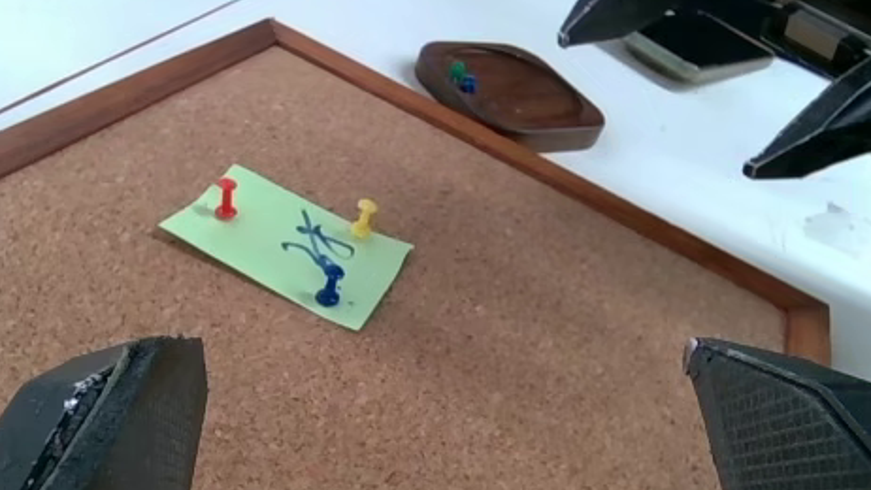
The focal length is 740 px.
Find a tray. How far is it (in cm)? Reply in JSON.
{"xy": [511, 95], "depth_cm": 40.8}
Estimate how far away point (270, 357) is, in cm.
22.1
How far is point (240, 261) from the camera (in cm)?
24.6
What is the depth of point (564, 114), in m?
0.411
